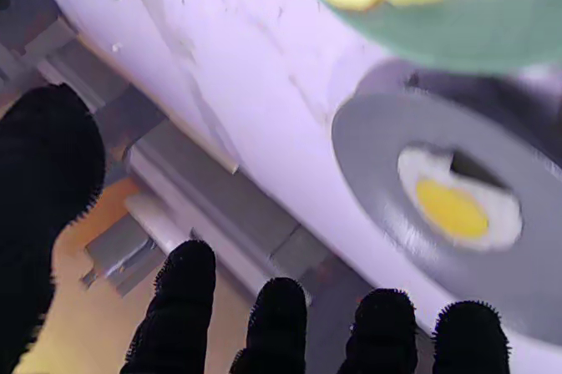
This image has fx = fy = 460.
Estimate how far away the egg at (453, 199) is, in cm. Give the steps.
Physical span ~ 7.5 cm
Edge pixels: (397, 162), (515, 241)
Apparent span = sqrt((515 - 397)**2 + (241 - 162)**2) = 142 px
Distance from the camera = focal length * physical span / apparent span = 460 * 7.5 / 142 = 24.3 cm
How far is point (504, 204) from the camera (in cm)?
22.4
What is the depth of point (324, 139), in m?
0.375
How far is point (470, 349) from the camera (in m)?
0.110
